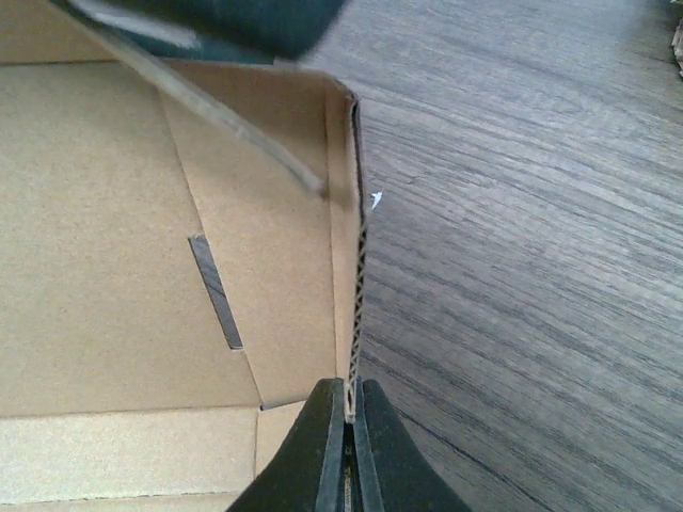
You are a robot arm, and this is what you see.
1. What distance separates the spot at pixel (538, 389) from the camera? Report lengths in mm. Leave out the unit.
157
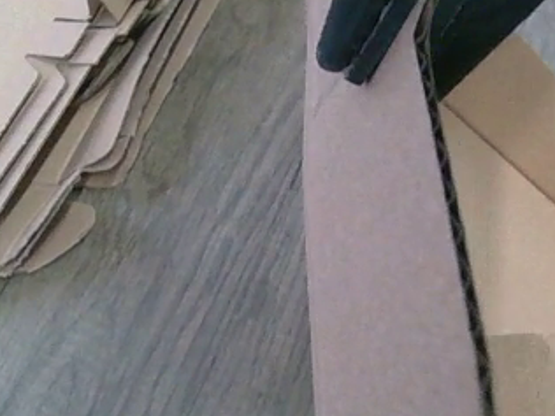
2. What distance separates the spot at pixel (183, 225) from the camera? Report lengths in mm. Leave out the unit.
372
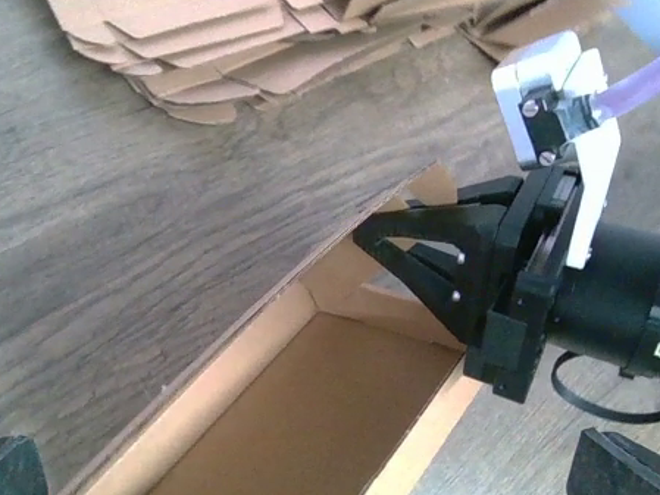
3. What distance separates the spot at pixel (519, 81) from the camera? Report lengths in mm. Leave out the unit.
207
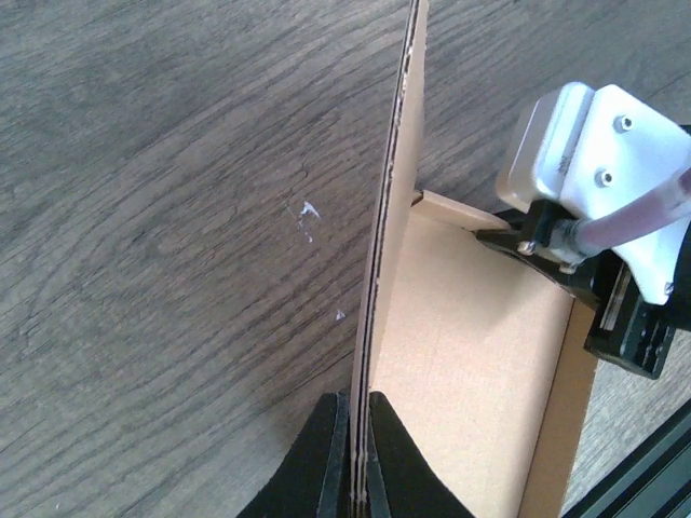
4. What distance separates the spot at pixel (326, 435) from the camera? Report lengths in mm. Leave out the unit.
71
